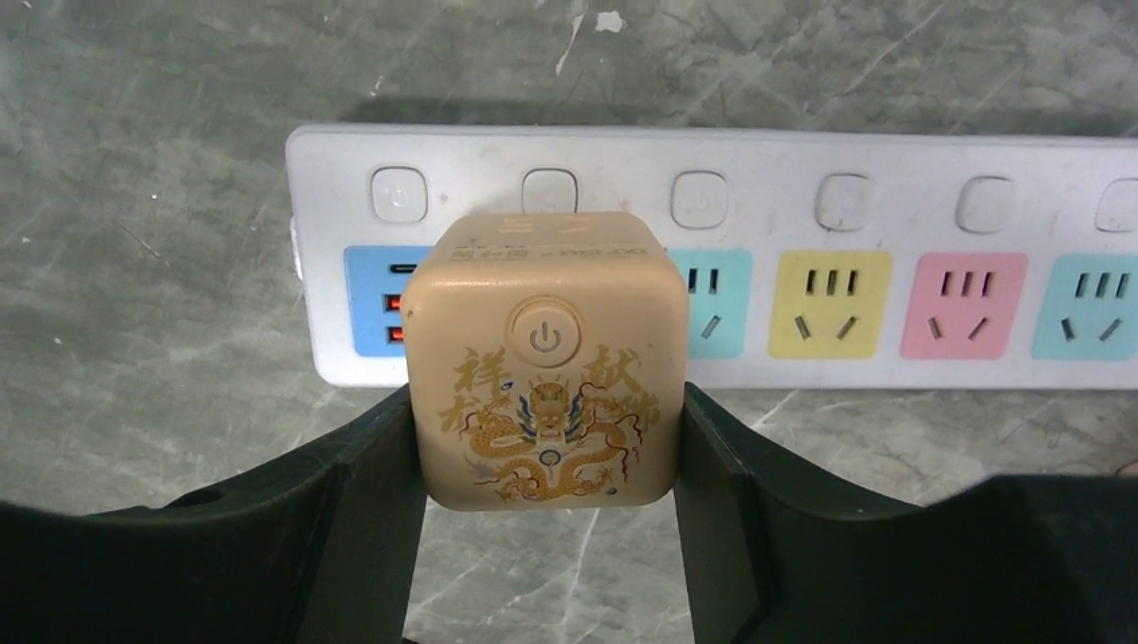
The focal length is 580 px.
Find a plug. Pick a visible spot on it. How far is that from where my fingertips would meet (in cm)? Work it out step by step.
Where the fingertips would meet: pixel (557, 392), depth ≈ 14.9 cm
Plug: pixel (542, 305), depth ≈ 10.9 cm
Forward = object depth - fingertip depth = 10.9 - 14.9 = -4.0 cm
Right of the fingertips ≈ -0.1 cm
Down from the fingertips ≈ -2.1 cm
Straight-line distance = √(forward² + right² + down²) = √((-4.0)² + (-0.1)² + (-2.1)²) = 4.5 cm
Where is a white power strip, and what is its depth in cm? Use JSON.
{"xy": [977, 298], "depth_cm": 17.6}
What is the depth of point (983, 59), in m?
0.182
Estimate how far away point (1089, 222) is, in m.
0.169
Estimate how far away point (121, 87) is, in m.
0.177
